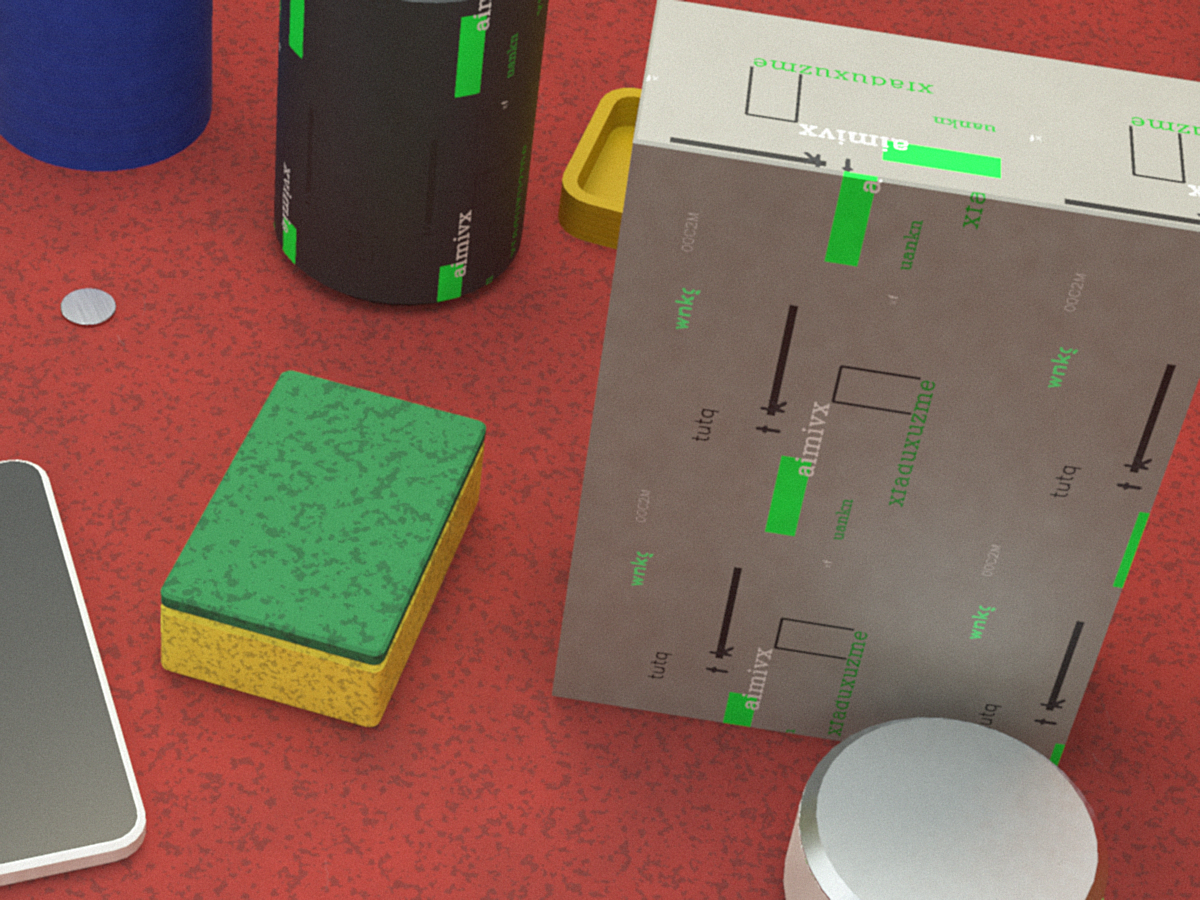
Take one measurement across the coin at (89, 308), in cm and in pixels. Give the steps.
True span: about 1.8 cm
Edges: (61, 308), (115, 308)
Span in the image = 115 - 61 = 54 px
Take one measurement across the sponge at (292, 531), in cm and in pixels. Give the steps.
True span: about 7.2 cm
Edges: (213, 496), (435, 595)
Span in the image = sqrt((435 - 213)^2 + (595 - 496)^2) = 243 px
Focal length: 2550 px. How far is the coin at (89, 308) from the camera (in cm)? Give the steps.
Distance = focal length * true span / span in the image = 2550 * 1.8 / 54 = 85.0 cm
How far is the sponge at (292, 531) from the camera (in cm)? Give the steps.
Distance = focal length * true span / span in the image = 2550 * 7.2 / 243 = 75.6 cm
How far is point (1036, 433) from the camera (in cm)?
66.3
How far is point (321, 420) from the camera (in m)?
0.781
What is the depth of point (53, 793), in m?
0.700
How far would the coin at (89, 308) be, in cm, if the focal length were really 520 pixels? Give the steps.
Distance = focal length * true span / span in the image = 520 * 1.8 / 54 = 17.3 cm
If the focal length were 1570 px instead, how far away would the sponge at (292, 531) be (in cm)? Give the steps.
Distance = focal length * true span / span in the image = 1570 * 7.2 / 243 = 46.5 cm
